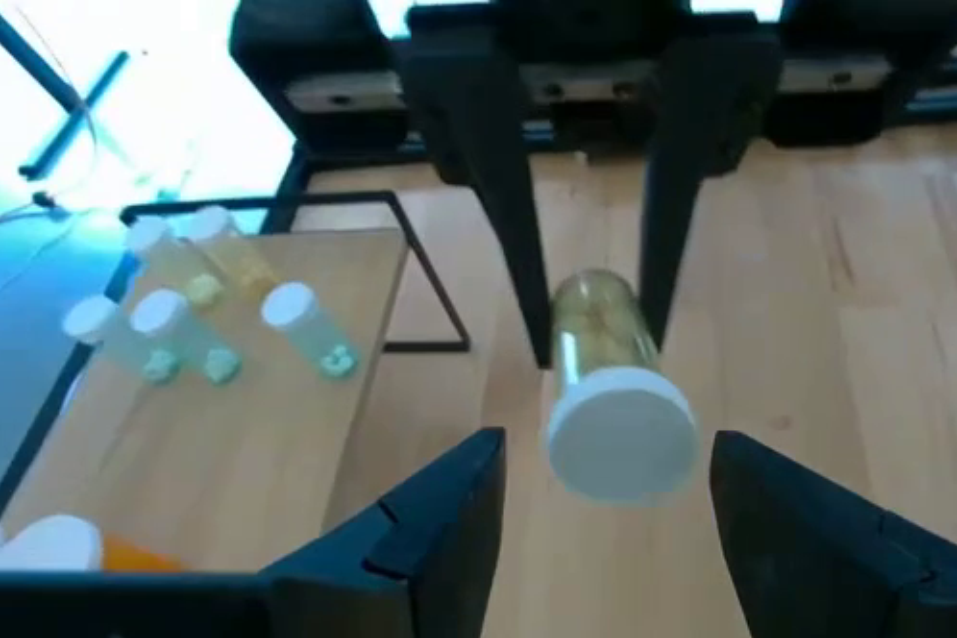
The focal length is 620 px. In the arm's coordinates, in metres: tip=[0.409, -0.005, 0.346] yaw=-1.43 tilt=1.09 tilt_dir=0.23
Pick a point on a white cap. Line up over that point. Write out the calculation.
White cap: at (619, 429)
Spot straight below the gripper: (612, 461)
Offset right in the picture ≈ 0.002 m
Offset up in the picture ≈ 0.004 m
Picture right, in the arm's axes = (cos(yaw), sin(yaw)) = (cos(-1.43), sin(-1.43)) = (0.140, -0.990)
Picture up, in the arm's axes = (-sin(yaw), cos(yaw)) = (0.990, 0.140)
Move = offset right × picture right + offset up × picture up = 0.002 × (0.140, -0.990) + 0.004 × (0.990, 0.140) = (0.004, -0.001) m
Target = tip + move = (0.409, -0.005) + (0.004, -0.001) = (0.413, -0.006) m
Distance to move = √(0.004² + (-0.001)²) = 0.004 m
Lined up to begin with (within 0.02 m)? 0.004 < 0.02, so yes
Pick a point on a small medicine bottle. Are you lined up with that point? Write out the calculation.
Small medicine bottle: at (291, 310)
Spot straight below the gripper: (612, 461)
Offset right in the picture ≈ -0.163 m
Offset up in the picture ≈ 0.168 m
Picture right, in the arm's axes = (cos(yaw), sin(yaw)) = (cos(-1.43), sin(-1.43)) = (0.140, -0.990)
Picture up, in the arm's axes = (-sin(yaw), cos(yaw)) = (0.990, 0.140)
Move = offset right × picture right + offset up × picture up = -0.163 × (0.140, -0.990) + 0.168 × (0.990, 0.140) = (0.143, 0.185) m
Target = tip + move = (0.409, -0.005) + (0.143, 0.185) = (0.552, 0.180) m
Distance to move = √(0.143² + 0.185²) = 0.234 m
Lined up (within 0.02 m)? 0.234 ≥ 0.02, so no
